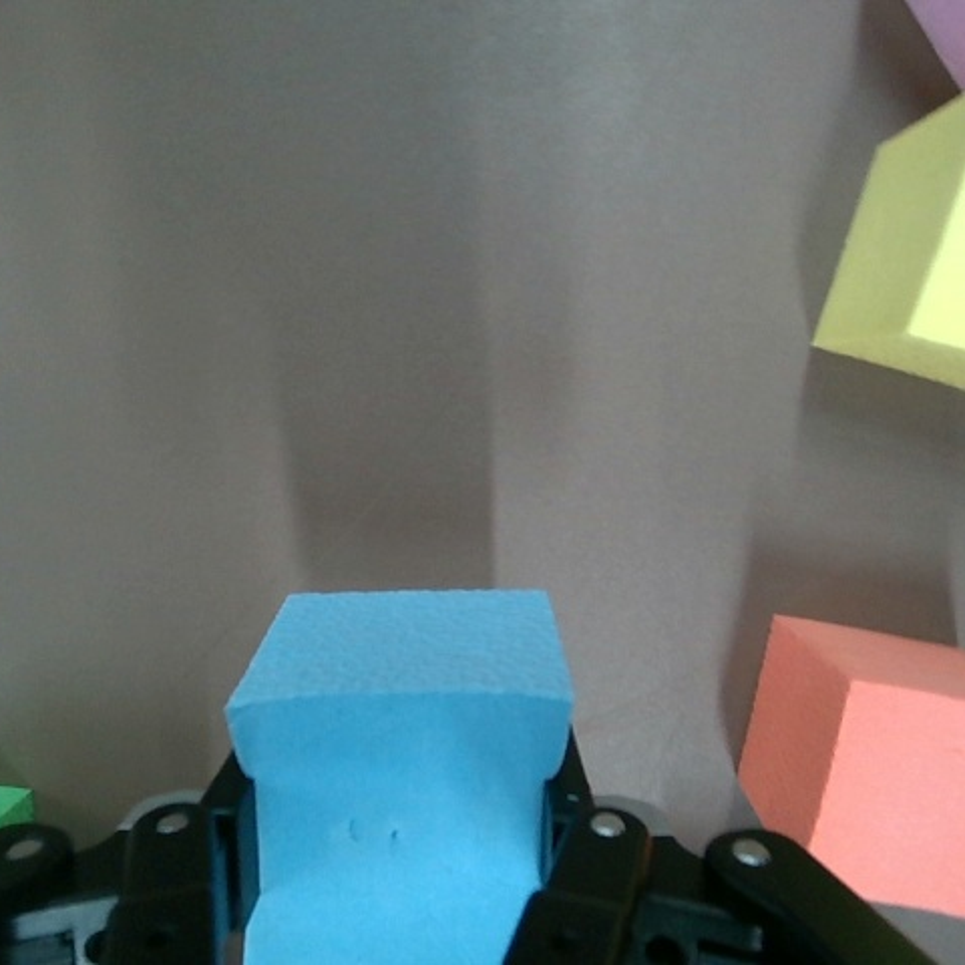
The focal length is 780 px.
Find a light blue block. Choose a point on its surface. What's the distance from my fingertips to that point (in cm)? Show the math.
Where the fingertips would meet: at (409, 785), depth ≈ 16.4 cm
Light blue block: at (401, 718), depth ≈ 12.7 cm
Ahead = object depth - fingertip depth = 12.7 - 16.4 = -3.7 cm
Right of the fingertips ≈ 0.1 cm
Down from the fingertips ≈ -2.5 cm
Total distance = √(ahead² + right² + down²) = √((-3.7)² + 0.1² + (-2.5)²) = 4.5 cm
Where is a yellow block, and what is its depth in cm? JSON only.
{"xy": [963, 286], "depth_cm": 18.3}
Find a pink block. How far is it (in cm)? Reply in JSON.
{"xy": [919, 768], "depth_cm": 20.0}
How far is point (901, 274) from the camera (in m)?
0.20
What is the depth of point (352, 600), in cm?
16.2
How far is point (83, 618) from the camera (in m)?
0.27
